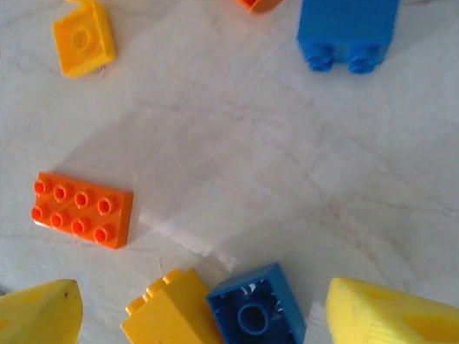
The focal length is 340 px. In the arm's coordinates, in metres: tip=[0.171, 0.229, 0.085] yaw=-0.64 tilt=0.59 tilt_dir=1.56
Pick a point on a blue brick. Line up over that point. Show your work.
Blue brick: at (256, 312)
Spot straight below the gripper: (261, 242)
Error right in the picture: about 0.001 m
Error up in the picture: about -0.028 m
Picture right, in the arm's axes = (cos(yaw), sin(yaw)) = (cos(-0.64), sin(-0.64)) = (0.802, -0.597)
Picture up, in the arm's axes = (-sin(yaw), cos(yaw)) = (0.597, 0.802)
Move = error right * picture right + error up * picture up = 0.001 * (0.802, -0.597) + (-0.028) * (0.597, 0.802) = (-0.016, -0.023) m
Target = tip + move = (0.171, 0.229) + (-0.016, -0.023) = (0.155, 0.206) m
Distance to move = sqrt((-0.016)^2 + (-0.023)^2) = 0.028 m
Already lined up (within 0.02 m)? 0.028 >= 0.02, so no
